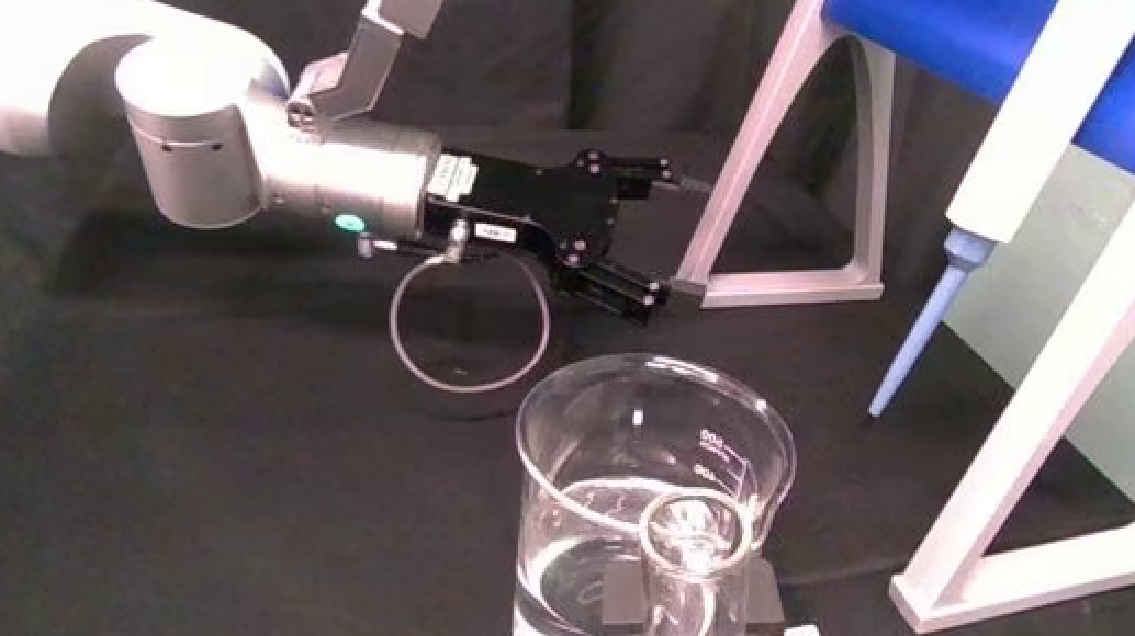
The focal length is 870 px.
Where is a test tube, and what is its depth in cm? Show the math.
Location: (697, 534)
Edge pixels: (646, 626), (745, 626)
Apparent size = 745 - 646 = 99 px
True size ~ 1.6 cm
Distance = focal length * true size / apparent size = 870 * 1.6 / 99 = 14.1 cm
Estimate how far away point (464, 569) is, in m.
0.392
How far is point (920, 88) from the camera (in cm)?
94.9
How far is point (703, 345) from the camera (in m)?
0.585
